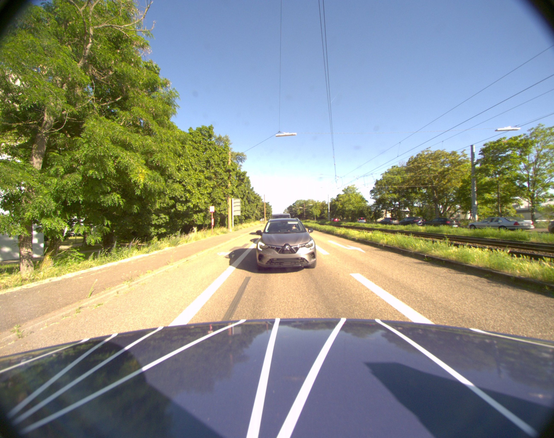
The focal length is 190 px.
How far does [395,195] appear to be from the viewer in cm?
4147

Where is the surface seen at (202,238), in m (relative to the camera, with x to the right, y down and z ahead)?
(-6.48, 1.52, 16.75)

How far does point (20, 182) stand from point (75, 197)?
1371mm

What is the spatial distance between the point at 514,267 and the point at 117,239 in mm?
19971

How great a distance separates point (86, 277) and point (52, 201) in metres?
2.57

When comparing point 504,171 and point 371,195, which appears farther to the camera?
point 371,195

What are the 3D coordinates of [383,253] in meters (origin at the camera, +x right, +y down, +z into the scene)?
(4.67, 1.44, 8.65)

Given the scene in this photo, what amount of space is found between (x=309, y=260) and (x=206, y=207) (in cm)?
1834

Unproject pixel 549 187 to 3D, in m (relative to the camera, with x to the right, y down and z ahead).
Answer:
(32.87, -4.08, 23.53)

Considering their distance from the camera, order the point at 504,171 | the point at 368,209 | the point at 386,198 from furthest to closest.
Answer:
the point at 368,209
the point at 386,198
the point at 504,171

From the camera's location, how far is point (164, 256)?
9.38 metres

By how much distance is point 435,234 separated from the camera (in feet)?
51.8

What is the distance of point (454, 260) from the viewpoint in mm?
5872

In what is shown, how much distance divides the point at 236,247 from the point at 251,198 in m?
34.5

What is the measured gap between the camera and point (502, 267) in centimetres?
449

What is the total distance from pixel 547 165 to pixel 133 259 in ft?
131

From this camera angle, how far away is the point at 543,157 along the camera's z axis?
911 inches

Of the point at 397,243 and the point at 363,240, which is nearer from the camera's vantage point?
the point at 397,243

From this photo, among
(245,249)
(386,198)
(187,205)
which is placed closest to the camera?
(245,249)

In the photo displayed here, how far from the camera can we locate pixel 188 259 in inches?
335

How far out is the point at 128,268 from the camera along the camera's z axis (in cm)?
711

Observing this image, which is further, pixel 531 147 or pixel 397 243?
pixel 531 147

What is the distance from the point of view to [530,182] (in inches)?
900
